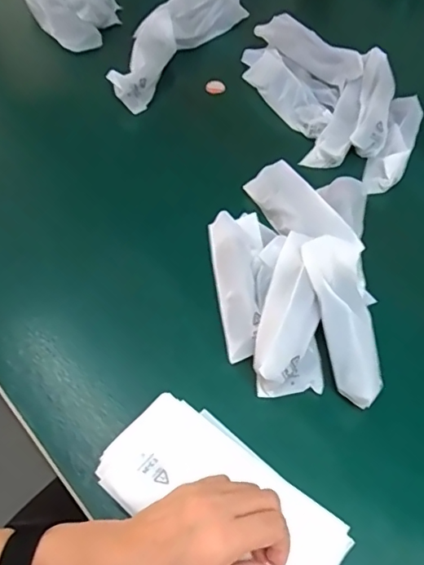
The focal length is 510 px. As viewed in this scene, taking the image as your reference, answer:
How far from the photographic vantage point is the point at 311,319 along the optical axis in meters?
0.45

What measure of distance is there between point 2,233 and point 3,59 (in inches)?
14.45

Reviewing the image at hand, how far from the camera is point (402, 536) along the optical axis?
373 mm

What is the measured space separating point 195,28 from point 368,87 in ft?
0.84

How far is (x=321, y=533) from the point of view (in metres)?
0.36

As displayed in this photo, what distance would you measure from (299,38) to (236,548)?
0.59 metres

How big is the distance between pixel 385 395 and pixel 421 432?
4.3cm

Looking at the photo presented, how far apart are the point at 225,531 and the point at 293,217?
314 mm

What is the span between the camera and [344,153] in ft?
1.90

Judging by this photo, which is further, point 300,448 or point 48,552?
point 300,448

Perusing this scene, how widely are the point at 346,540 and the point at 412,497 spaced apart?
7.0 cm

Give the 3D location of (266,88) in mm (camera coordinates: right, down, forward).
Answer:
(69, -240, 660)

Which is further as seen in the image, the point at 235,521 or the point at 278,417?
the point at 278,417

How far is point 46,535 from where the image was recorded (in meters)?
0.32

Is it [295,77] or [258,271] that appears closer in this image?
[258,271]

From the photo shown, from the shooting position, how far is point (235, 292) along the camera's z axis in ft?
1.58

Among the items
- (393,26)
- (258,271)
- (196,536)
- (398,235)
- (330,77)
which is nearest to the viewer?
(196,536)

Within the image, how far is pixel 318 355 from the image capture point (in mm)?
444

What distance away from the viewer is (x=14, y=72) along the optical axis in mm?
1001

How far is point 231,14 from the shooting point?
75.0 centimetres

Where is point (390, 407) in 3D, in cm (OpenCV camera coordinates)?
(15.7, 11.0, 42.9)

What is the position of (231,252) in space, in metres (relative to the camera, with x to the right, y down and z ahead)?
(0.020, -0.028, 0.497)

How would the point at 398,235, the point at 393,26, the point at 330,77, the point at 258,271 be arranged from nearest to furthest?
the point at 258,271 < the point at 398,235 < the point at 330,77 < the point at 393,26
